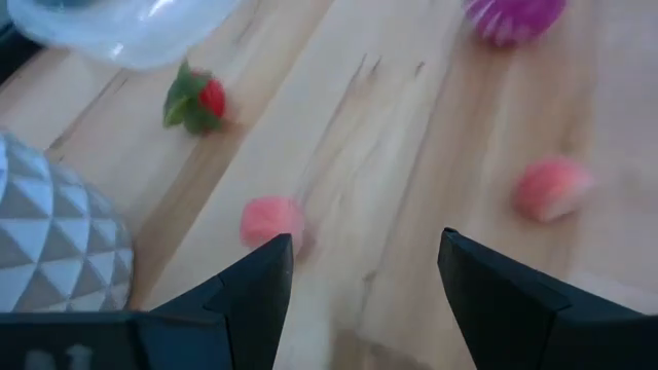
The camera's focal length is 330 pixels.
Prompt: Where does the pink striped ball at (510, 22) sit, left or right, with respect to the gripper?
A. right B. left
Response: A. right

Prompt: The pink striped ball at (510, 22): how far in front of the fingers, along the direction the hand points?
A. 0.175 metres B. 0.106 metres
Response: B. 0.106 metres

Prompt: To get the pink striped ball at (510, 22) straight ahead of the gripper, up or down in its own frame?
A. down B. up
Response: B. up

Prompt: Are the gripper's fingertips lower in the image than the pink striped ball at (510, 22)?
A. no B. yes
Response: B. yes

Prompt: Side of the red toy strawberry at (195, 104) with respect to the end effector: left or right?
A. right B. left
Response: B. left

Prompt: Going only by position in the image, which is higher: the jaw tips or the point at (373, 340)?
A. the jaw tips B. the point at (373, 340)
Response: A. the jaw tips

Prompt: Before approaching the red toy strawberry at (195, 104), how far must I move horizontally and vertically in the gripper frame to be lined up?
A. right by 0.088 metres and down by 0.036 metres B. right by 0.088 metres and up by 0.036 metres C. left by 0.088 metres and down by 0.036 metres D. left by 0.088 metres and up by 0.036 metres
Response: D. left by 0.088 metres and up by 0.036 metres

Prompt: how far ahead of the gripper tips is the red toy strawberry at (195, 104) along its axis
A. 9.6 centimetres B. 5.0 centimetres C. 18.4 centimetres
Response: A. 9.6 centimetres

